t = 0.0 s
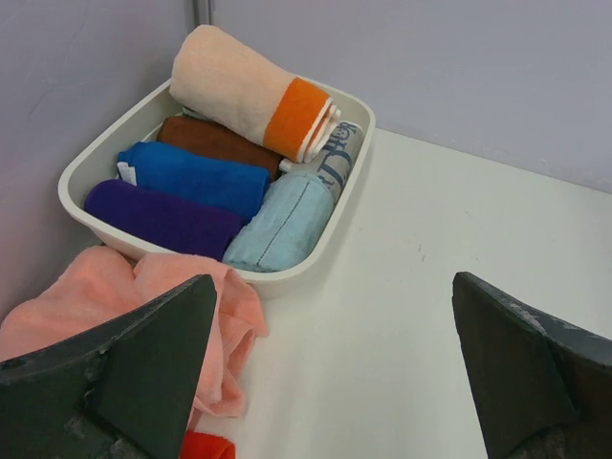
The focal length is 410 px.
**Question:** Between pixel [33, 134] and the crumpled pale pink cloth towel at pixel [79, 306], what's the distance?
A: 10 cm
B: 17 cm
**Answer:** B

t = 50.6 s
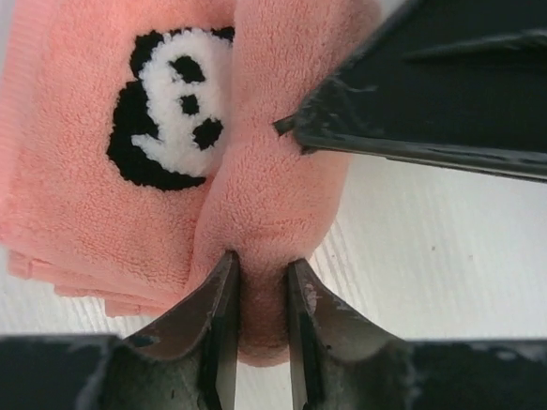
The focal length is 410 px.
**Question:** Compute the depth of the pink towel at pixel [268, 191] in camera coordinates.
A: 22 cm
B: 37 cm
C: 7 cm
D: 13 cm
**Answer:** D

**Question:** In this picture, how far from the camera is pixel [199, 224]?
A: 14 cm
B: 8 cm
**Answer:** A

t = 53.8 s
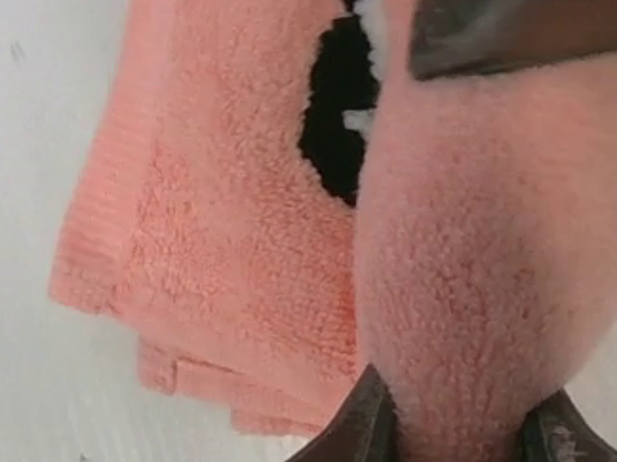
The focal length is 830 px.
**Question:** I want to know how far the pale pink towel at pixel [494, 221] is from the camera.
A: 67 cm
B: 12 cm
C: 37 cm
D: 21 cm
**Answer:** B

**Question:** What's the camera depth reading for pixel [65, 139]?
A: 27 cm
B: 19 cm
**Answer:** B

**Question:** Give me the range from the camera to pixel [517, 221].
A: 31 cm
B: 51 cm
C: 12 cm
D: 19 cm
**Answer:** C

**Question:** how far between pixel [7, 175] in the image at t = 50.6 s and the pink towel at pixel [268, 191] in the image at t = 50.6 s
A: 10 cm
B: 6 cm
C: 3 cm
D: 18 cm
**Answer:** A

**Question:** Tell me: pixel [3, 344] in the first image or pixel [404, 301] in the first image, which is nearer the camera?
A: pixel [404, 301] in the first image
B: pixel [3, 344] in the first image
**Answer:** B

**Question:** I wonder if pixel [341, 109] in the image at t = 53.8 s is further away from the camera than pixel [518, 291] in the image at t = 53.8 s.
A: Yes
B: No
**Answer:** A

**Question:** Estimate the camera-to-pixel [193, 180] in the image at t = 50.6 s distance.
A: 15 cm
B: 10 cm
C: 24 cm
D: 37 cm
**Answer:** A

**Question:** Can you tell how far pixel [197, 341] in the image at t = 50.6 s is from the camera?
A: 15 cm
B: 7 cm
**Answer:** B

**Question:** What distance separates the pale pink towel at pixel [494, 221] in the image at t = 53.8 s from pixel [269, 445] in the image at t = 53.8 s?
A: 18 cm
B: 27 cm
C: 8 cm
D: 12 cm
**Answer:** C

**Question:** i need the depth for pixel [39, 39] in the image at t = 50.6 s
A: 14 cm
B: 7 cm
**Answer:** A

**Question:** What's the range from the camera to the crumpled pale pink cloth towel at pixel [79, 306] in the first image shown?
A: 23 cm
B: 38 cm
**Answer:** B

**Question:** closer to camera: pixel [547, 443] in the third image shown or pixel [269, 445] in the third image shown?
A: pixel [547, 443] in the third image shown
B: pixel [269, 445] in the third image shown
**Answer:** A

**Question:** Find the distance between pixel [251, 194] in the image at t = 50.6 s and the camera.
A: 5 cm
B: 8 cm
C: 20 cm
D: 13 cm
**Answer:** D

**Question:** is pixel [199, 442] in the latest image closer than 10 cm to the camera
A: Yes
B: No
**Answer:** B

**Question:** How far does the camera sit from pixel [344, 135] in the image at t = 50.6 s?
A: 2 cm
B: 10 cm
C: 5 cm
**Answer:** B

